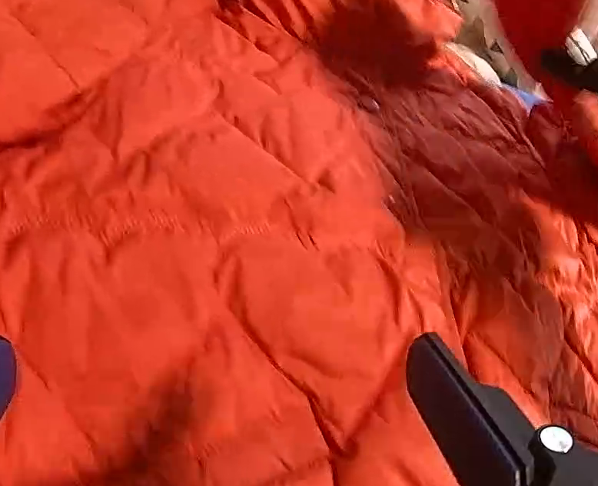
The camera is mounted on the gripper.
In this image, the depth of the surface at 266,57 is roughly 0.324 m.
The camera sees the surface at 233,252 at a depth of 0.209 m.
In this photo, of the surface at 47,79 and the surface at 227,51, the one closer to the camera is the surface at 47,79.
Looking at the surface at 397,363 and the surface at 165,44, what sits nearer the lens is the surface at 397,363.
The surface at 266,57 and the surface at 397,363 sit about 0.229 m from each other.
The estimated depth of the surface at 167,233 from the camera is 0.202 m.
